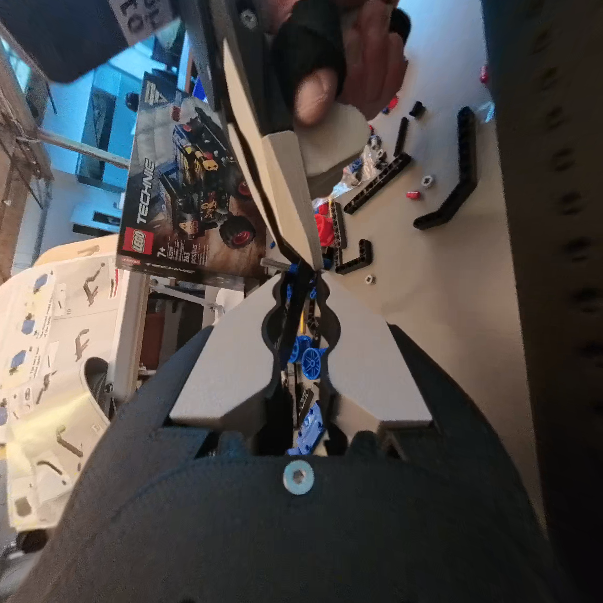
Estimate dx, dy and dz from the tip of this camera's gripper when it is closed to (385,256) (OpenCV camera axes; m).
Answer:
(0.069, -0.022, 0.058)

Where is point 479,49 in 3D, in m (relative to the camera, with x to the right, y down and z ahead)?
(0.117, -0.166, 0.166)

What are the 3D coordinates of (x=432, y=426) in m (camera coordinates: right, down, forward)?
(0.032, 0.031, 0.062)

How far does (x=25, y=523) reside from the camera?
1.005ft

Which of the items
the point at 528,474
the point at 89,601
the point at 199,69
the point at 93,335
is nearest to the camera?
the point at 89,601

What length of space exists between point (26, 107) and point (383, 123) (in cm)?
730.3

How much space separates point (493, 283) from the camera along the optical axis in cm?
14.5

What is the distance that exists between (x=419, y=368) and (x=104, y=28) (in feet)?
0.679

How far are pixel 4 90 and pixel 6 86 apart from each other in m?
0.108

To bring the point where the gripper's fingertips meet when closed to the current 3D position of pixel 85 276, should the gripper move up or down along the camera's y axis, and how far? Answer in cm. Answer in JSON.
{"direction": "up", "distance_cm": 2.4}

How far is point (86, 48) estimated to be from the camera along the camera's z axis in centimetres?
12.4

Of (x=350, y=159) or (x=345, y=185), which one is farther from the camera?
(x=345, y=185)

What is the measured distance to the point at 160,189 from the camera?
0.325 m

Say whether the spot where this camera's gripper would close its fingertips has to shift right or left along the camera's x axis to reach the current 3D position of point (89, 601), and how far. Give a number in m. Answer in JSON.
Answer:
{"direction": "left", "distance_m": 0.030}

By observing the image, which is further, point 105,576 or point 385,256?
point 385,256

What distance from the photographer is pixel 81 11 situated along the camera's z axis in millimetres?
112

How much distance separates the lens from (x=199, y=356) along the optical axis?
81mm

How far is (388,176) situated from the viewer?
210 mm

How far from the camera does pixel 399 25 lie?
14.0 centimetres

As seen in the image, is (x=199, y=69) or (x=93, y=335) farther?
(x=93, y=335)

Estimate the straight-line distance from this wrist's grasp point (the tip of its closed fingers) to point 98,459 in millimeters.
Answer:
117

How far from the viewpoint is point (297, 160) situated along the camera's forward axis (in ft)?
0.353

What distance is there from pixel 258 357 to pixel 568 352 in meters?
0.127

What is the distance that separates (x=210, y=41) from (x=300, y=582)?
0.598 ft

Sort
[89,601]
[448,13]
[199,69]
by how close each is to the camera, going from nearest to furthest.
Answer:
[89,601] < [199,69] < [448,13]

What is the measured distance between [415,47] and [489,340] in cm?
24.1

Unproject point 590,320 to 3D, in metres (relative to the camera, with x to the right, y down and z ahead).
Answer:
(0.115, 0.008, 0.100)
